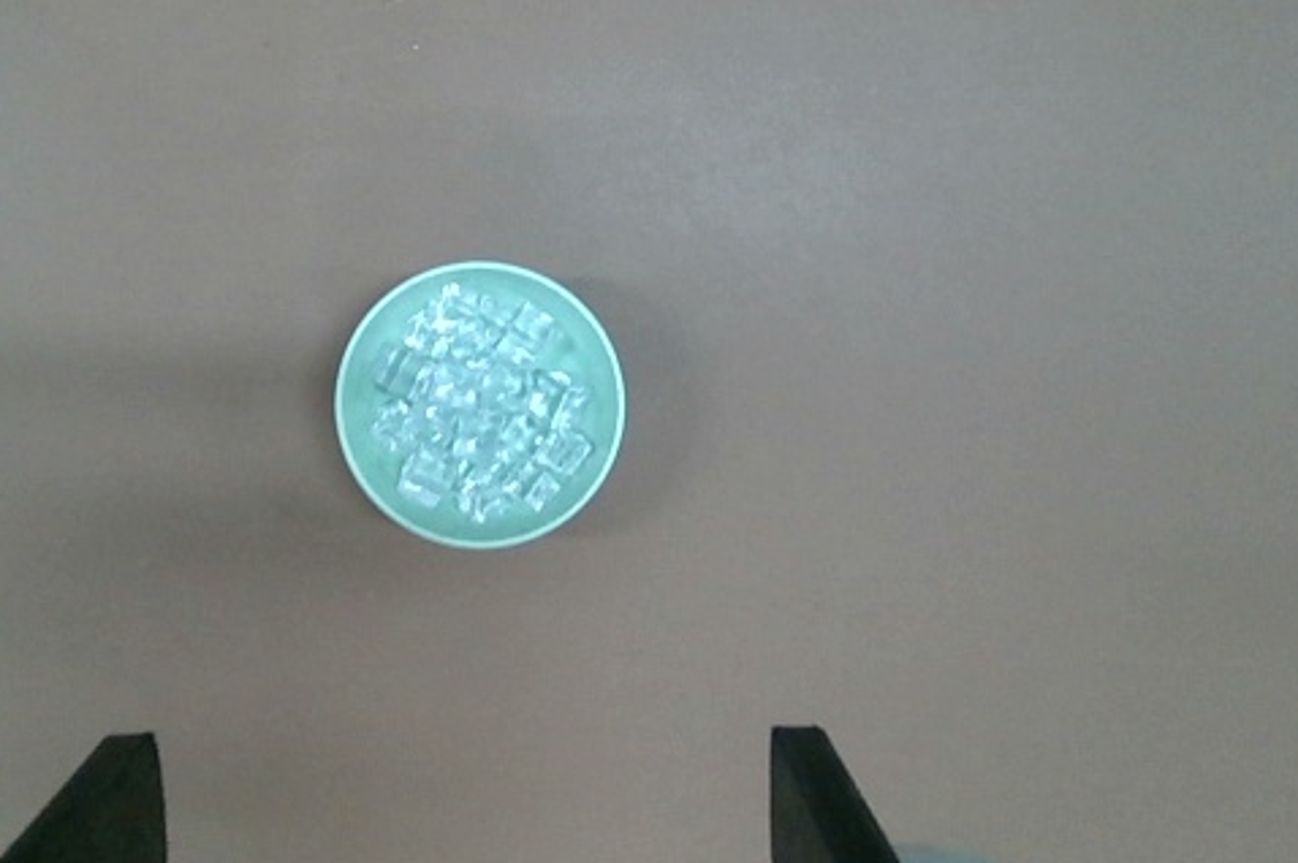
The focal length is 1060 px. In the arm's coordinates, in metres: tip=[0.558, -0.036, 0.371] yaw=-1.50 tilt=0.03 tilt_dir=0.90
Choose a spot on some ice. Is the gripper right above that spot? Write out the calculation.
Ice: at (481, 403)
Spot straight below the gripper: (523, 420)
Gap right in the picture ≈ -0.020 m
Gap up in the picture ≈ 0.008 m
Picture right, in the arm's axes = (cos(yaw), sin(yaw)) = (cos(-1.50), sin(-1.50)) = (0.071, -0.997)
Picture up, in the arm's axes = (-sin(yaw), cos(yaw)) = (0.997, 0.071)
Move = gap right * picture right + gap up * picture up = -0.020 * (0.071, -0.997) + 0.008 * (0.997, 0.071) = (0.007, 0.021) m
Target = tip + move = (0.558, -0.036) + (0.007, 0.021) = (0.565, -0.015) m
Length of the move = sqrt(0.007^2 + 0.021^2) = 0.022 m
Lined up (within 0.02 m)? 0.022 >= 0.02, so no
